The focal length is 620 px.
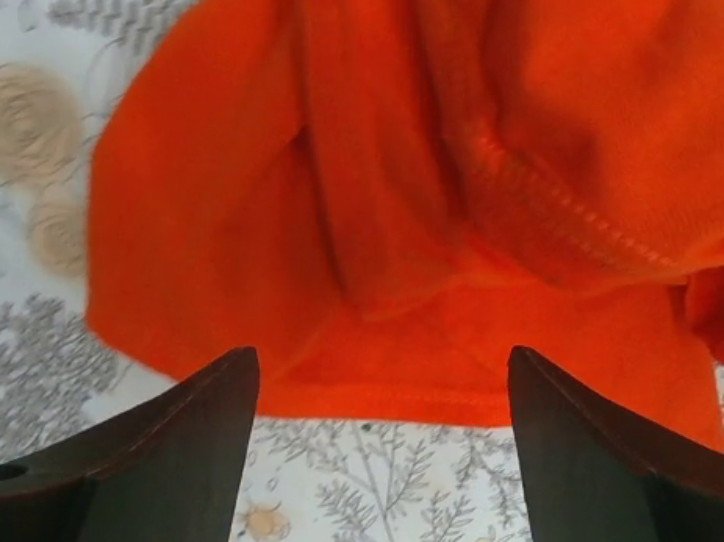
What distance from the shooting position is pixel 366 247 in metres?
0.19

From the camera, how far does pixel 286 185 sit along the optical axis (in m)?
0.19

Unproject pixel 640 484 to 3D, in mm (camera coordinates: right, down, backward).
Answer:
(33, 25, -70)

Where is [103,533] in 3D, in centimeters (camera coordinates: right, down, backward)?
(-3.0, 3.0, -7.1)

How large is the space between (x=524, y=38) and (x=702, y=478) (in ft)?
0.36

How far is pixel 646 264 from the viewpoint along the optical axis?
15.1 cm

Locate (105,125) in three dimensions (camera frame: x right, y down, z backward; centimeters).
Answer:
(-8.1, -4.6, -19.8)

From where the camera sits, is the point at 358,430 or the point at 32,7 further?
the point at 358,430

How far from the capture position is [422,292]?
0.679ft

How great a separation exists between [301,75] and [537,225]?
3.15 inches

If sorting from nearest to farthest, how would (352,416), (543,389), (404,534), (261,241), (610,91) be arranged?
(543,389) < (610,91) < (261,241) < (352,416) < (404,534)

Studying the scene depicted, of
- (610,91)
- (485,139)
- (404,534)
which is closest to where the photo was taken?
(610,91)

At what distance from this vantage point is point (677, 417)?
0.24m

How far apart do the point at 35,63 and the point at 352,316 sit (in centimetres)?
13.4

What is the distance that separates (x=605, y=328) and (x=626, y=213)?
0.321 ft

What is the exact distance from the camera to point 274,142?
0.18 m

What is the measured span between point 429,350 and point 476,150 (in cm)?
9.4

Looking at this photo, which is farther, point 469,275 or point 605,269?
point 469,275

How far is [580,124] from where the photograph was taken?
0.15 m

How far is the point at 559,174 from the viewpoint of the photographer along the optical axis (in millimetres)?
153

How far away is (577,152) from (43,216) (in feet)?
0.59

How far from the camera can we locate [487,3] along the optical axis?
15.1cm

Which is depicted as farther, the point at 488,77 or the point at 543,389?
the point at 488,77
